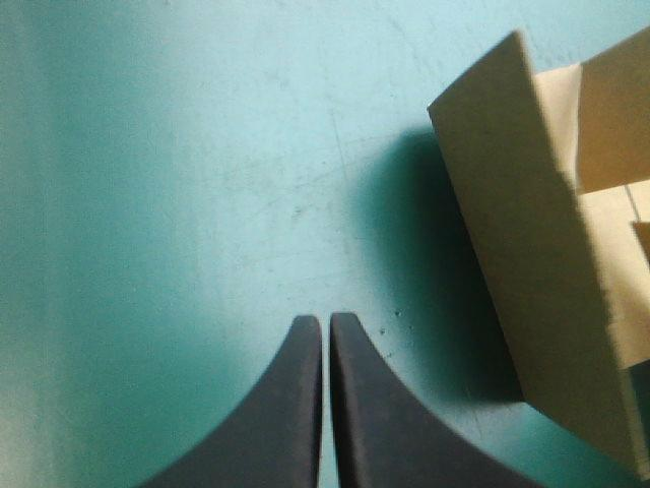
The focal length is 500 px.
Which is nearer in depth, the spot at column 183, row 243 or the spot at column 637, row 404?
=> The spot at column 183, row 243.
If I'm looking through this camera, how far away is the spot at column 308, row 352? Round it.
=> 10 cm.
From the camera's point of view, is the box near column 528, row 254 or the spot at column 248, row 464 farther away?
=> The box near column 528, row 254.
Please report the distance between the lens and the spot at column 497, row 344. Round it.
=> 29 cm.
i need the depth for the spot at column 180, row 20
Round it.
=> 30 cm.
